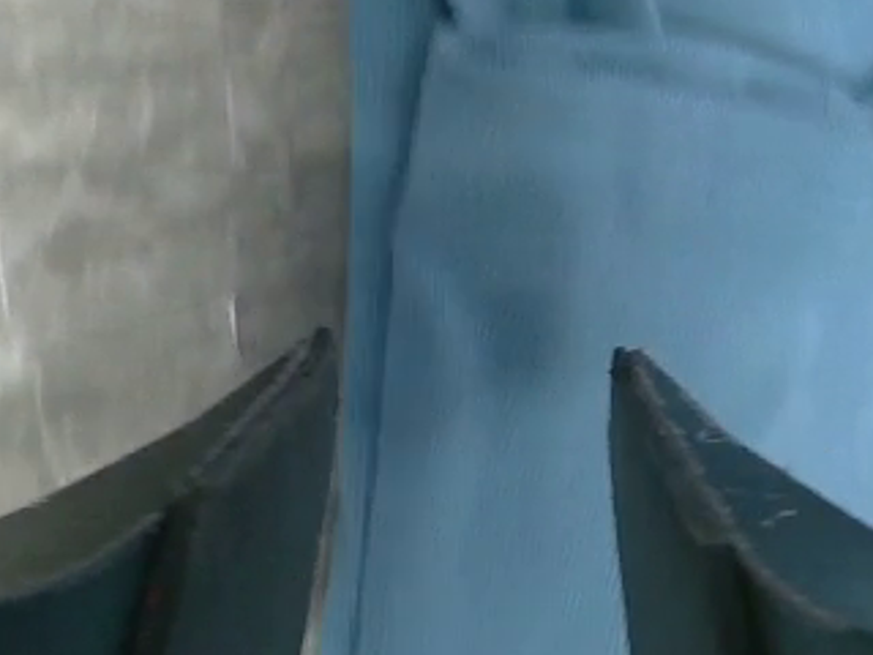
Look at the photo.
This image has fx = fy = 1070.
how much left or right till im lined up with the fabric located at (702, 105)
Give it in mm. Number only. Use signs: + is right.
+40
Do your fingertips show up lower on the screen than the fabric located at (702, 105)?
yes
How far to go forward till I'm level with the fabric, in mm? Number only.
65
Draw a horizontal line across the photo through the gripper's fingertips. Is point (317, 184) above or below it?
above
